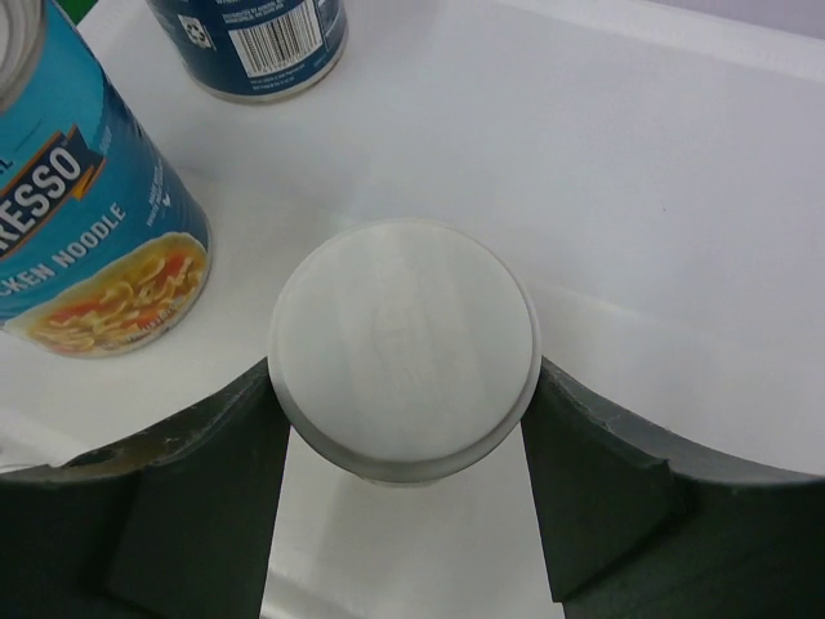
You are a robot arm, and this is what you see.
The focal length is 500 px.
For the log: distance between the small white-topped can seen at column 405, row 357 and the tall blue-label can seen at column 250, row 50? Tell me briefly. About 0.167 m.
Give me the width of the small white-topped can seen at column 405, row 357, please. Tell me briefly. Somewhere near 0.061 m.
